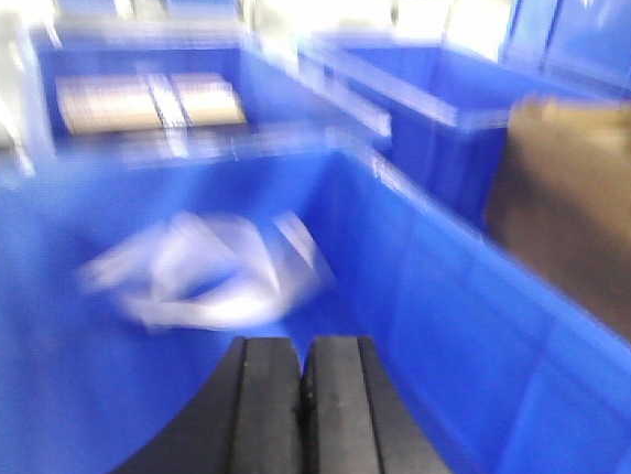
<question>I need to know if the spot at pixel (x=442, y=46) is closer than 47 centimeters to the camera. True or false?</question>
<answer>False.</answer>
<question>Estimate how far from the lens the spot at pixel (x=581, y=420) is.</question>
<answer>33.3 centimeters.</answer>
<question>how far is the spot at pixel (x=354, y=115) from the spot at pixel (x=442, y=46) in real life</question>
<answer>48.3 centimeters.</answer>
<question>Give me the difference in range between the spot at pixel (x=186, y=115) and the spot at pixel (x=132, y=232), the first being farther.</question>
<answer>31.1 centimeters.</answer>
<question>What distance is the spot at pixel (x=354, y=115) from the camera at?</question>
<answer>63.3 centimeters.</answer>
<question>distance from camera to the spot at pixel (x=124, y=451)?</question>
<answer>39.8 centimeters.</answer>
